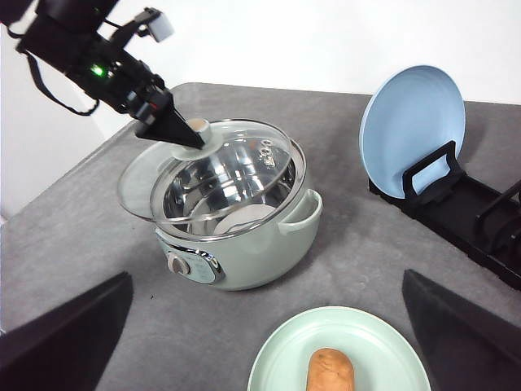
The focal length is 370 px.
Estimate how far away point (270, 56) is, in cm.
94.1
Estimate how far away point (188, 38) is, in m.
1.040
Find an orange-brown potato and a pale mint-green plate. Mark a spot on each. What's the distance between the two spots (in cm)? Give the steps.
Orange-brown potato: pixel (330, 371), depth: about 39.4 cm
Pale mint-green plate: pixel (386, 362), depth: about 43.2 cm
Difference across the image: about 7.2 cm
Depth difference = 43.2 - 39.4 = 3.8 cm
Straight-line distance = sqrt(difference across the image^2 + depth difference^2) = sqrt(7.2^2 + 3.8^2) = 8.1 cm
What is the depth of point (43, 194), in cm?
87.8
